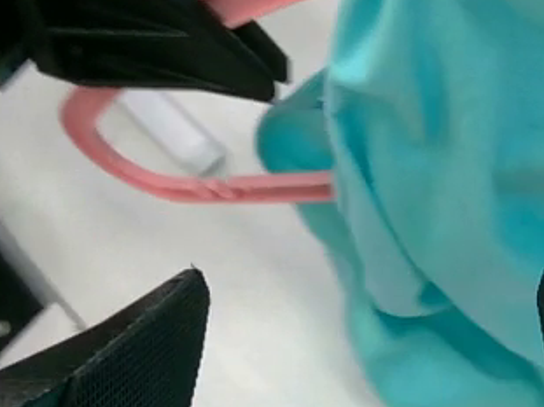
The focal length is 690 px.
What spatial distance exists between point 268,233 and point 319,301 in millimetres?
71

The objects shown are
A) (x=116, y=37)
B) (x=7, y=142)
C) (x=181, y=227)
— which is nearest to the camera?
(x=116, y=37)

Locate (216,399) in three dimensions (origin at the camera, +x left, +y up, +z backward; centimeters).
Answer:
(4.0, -14.6, -53.2)

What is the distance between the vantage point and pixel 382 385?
1.468ft

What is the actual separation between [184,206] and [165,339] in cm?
46.8

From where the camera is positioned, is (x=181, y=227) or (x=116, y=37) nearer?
(x=116, y=37)

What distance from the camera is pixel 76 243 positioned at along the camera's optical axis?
607 mm

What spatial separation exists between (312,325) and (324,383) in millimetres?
43

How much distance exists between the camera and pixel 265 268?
21.71 inches

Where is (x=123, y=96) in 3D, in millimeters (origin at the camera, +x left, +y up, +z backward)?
(125, 92, -614)

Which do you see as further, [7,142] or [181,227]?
[7,142]

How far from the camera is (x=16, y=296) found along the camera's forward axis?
597mm

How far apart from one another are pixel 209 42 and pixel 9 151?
46.5cm

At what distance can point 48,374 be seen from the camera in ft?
0.310

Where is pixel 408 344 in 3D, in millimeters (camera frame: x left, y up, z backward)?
(-89, -92, -443)

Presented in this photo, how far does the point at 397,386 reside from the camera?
44.1 centimetres

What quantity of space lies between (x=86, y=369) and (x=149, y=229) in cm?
50.1

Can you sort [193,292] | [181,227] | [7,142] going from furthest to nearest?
[7,142] → [181,227] → [193,292]

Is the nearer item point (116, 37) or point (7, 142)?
point (116, 37)

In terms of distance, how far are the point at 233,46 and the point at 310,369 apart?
330 millimetres

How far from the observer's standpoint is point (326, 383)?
511 mm

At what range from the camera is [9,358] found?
0.580 meters

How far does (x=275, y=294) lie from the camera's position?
1.781 ft
